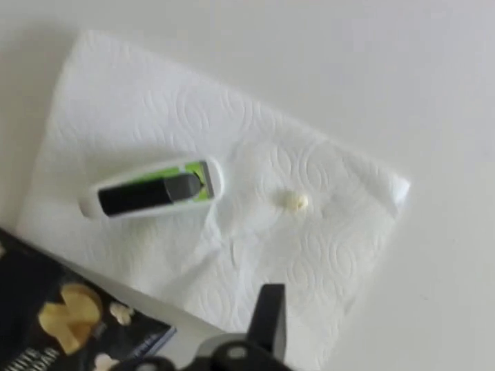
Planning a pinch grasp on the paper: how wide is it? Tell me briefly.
About 17.6 centimeters.
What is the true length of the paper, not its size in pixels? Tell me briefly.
About 27.9 centimeters.
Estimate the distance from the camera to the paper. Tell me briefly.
Maybe 40.0 centimeters.
